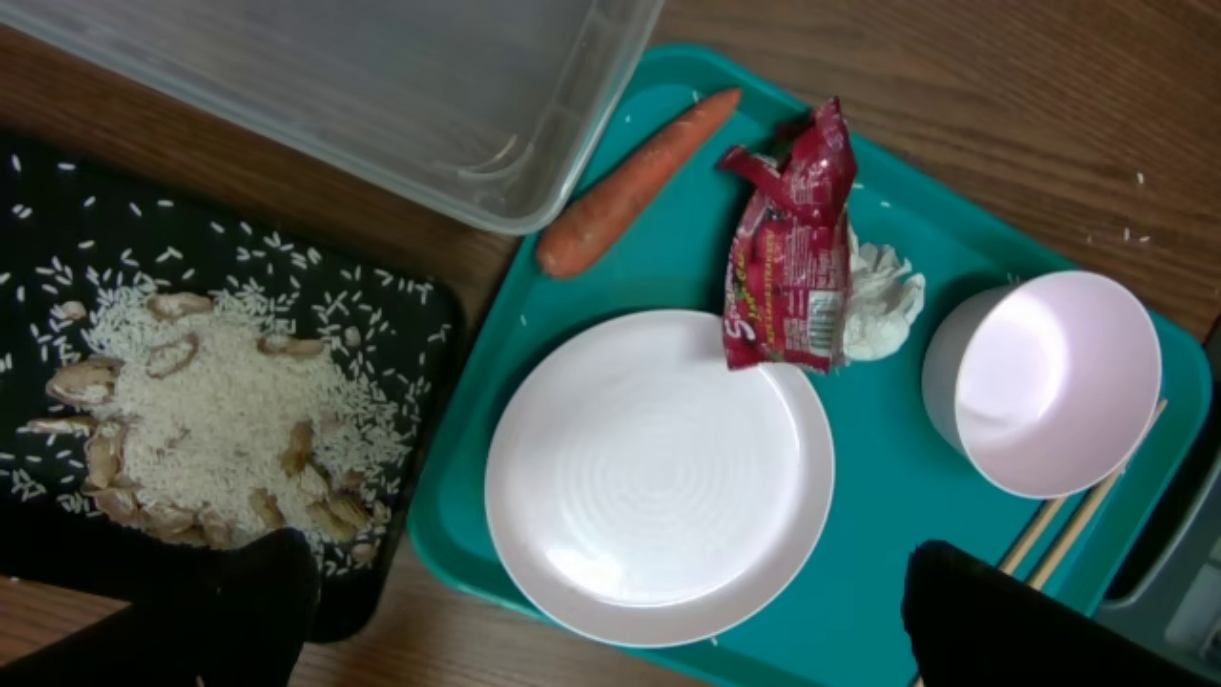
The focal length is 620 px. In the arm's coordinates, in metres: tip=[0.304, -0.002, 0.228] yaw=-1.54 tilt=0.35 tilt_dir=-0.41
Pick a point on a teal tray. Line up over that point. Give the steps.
Teal tray: pixel (825, 638)
Spot straight below the gripper: (540, 345)
Offset right in the picture: about 0.174 m
Offset up in the picture: about -0.184 m
Picture right, in the arm's axes = (cos(yaw), sin(yaw)) = (cos(-1.54), sin(-1.54)) = (0.031, -1.000)
Picture up, in the arm's axes = (-sin(yaw), cos(yaw)) = (1.000, 0.031)
Move = offset right * picture right + offset up * picture up = 0.174 * (0.031, -1.000) + (-0.184) * (1.000, 0.031) = (-0.179, -0.180) m
New position = tip + move = (0.304, -0.002) + (-0.179, -0.180) = (0.125, -0.182) m
Length of the move = sqrt((-0.179)^2 + (-0.180)^2) = 0.254 m
Lined up before the move (within 0.02 m)? 0.254 >= 0.02, so no
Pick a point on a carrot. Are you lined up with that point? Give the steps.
Carrot: pixel (596, 220)
Spot straight below the gripper: (540, 345)
Offset right in the picture: about 0.026 m
Offset up in the picture: about 0.063 m
Picture right, in the arm's axes = (cos(yaw), sin(yaw)) = (cos(-1.54), sin(-1.54)) = (0.031, -1.000)
Picture up, in the arm's axes = (-sin(yaw), cos(yaw)) = (1.000, 0.031)
Move = offset right * picture right + offset up * picture up = 0.026 * (0.031, -1.000) + 0.063 * (1.000, 0.031) = (0.064, -0.024) m
New position = tip + move = (0.304, -0.002) + (0.064, -0.024) = (0.368, -0.026) m
Length of the move = sqrt(0.064^2 + (-0.024)^2) = 0.068 m
Lined up (within 0.02 m)? 0.068 >= 0.02, so no
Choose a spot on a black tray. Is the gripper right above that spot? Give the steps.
Black tray: pixel (96, 207)
Spot straight below the gripper: (540, 345)
Offset right in the picture: about -0.206 m
Offset up in the picture: about 0.067 m
Picture right, in the arm's axes = (cos(yaw), sin(yaw)) = (cos(-1.54), sin(-1.54)) = (0.031, -1.000)
Picture up, in the arm's axes = (-sin(yaw), cos(yaw)) = (1.000, 0.031)
Move = offset right * picture right + offset up * picture up = -0.206 * (0.031, -1.000) + 0.067 * (1.000, 0.031) = (0.061, 0.208) m
New position = tip + move = (0.304, -0.002) + (0.061, 0.208) = (0.365, 0.206) m
Length of the move = sqrt(0.061^2 + 0.208^2) = 0.217 m
Lined up (within 0.02 m)? 0.217 >= 0.02, so no
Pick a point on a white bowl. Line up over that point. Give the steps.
White bowl: pixel (1044, 352)
Spot straight below the gripper: (540, 345)
Offset right in the picture: about 0.296 m
Offset up in the picture: about -0.005 m
Picture right, in the arm's axes = (cos(yaw), sin(yaw)) = (cos(-1.54), sin(-1.54)) = (0.031, -1.000)
Picture up, in the arm's axes = (-sin(yaw), cos(yaw)) = (1.000, 0.031)
Move = offset right * picture right + offset up * picture up = 0.296 * (0.031, -1.000) + (-0.005) * (1.000, 0.031) = (0.004, -0.296) m
New position = tip + move = (0.304, -0.002) + (0.004, -0.296) = (0.308, -0.298) m
Length of the move = sqrt(0.004^2 + (-0.296)^2) = 0.296 m
Lined up before the move (within 0.02 m)? 0.296 >= 0.02, so no
